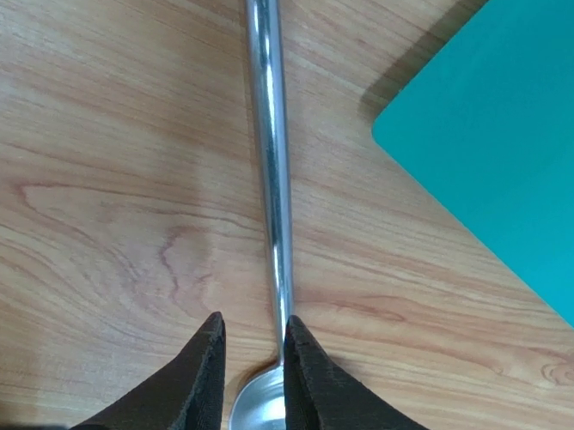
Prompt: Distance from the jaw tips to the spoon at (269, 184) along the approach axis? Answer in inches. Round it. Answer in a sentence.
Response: The fingertips would draw even with the spoon at (269, 184) after a forward move of 1 inch.

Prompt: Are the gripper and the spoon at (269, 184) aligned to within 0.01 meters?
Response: No

